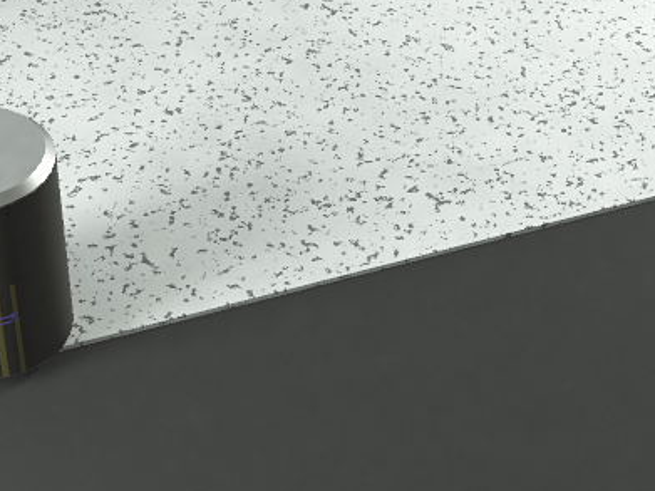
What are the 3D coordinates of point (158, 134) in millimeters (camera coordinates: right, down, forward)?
(-93, -61, 936)

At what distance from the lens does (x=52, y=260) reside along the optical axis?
0.770 meters

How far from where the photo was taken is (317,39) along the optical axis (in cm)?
100.8

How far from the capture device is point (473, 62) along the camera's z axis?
0.994 m

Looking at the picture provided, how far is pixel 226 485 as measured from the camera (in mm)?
754

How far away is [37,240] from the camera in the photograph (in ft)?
2.468

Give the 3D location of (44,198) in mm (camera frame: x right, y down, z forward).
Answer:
(-124, -21, 744)

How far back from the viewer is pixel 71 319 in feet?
2.662

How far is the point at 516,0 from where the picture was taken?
1045 millimetres

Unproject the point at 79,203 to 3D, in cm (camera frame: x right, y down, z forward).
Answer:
(-13.0, -2.2, 89.1)

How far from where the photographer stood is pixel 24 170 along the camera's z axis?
0.738m

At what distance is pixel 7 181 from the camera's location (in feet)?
2.401
